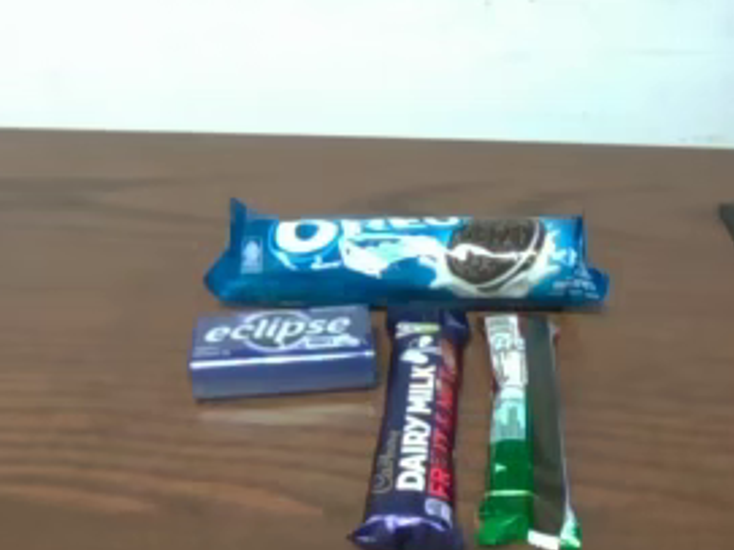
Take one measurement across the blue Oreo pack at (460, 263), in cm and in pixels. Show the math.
True size ≈ 17.7 cm
Edges: (224, 252), (597, 270)
Apparent size = √((597 − 224)² + (270 − 252)²) = 373 px
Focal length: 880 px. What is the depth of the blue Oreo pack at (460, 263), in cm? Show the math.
Distance = focal length × true size ÷ apparent size = 880 × 17.7 ÷ 373 = 41.8 cm
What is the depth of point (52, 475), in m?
0.344
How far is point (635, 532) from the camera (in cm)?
32.9
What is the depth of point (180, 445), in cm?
36.0
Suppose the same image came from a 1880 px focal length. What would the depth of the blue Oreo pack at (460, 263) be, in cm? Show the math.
Distance = focal length × true size ÷ apparent size = 1880 × 17.7 ÷ 373 = 89.2 cm
